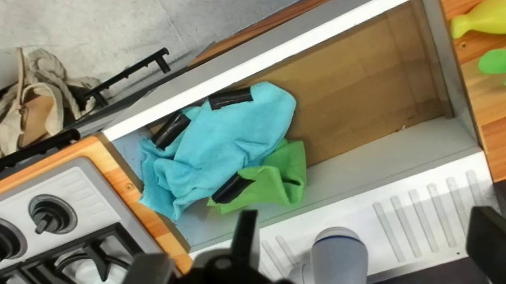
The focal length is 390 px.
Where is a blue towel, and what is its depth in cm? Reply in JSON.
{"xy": [226, 145], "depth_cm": 40.6}
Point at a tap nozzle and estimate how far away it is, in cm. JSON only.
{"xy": [339, 268], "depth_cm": 37.5}
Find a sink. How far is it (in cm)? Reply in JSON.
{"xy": [279, 55], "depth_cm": 33.9}
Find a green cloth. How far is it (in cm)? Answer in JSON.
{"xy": [283, 171], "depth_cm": 39.0}
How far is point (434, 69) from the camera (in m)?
0.406
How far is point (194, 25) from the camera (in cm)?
86.6
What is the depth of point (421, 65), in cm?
41.2
